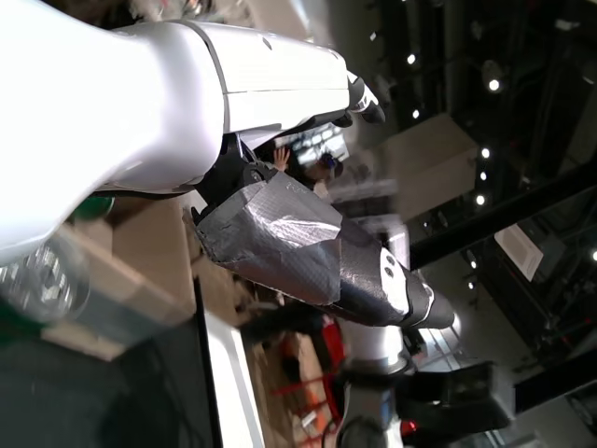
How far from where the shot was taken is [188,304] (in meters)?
0.36

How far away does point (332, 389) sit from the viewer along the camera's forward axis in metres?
2.71

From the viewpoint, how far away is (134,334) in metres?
0.35

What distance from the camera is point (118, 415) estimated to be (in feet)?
1.12

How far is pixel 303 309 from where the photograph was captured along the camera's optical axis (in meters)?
0.72

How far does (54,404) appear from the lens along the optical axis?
0.939ft

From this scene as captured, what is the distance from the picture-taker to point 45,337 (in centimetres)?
29.9

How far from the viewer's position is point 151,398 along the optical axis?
15.56 inches

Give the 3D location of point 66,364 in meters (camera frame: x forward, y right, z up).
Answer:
(0.313, -0.205, -0.119)

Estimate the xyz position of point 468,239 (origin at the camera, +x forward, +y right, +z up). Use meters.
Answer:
(0.696, 0.305, -0.027)

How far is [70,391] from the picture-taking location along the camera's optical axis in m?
0.30
